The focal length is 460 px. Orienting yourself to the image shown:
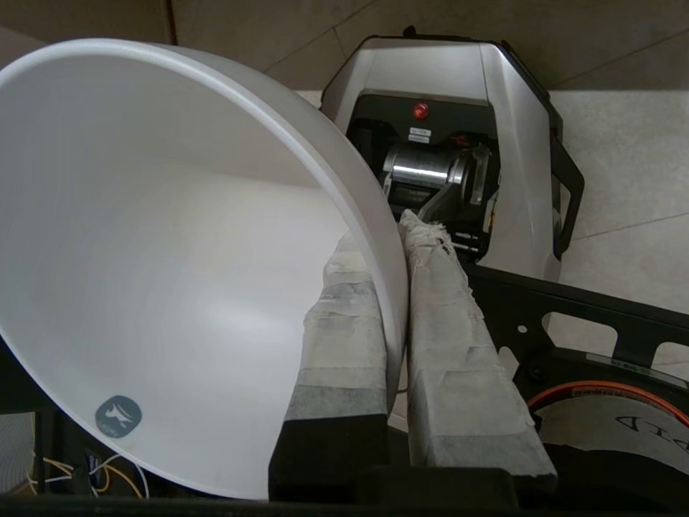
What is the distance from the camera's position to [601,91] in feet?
2.980

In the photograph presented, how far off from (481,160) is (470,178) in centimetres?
4.0

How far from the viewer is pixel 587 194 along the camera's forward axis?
993 mm

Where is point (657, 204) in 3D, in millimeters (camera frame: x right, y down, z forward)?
(648, -112, 938)

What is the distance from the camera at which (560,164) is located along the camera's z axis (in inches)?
31.51

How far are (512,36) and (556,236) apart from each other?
1.399ft

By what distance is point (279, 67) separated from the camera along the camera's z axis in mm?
1241

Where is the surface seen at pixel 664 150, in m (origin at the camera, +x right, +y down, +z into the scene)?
(0.635, -0.214, 0.895)

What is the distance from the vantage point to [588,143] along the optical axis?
0.957m

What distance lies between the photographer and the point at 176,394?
13.9 centimetres

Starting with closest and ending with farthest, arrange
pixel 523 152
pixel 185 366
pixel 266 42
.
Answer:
pixel 185 366 → pixel 523 152 → pixel 266 42

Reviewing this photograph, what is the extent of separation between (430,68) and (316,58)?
1.508 ft

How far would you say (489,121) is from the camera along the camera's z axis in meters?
0.805

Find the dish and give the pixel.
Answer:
(142, 238)

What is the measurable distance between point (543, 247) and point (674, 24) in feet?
1.511

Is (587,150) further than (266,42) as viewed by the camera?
No

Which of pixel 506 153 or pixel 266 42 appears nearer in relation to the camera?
pixel 506 153

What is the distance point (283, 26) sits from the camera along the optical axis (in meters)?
1.191
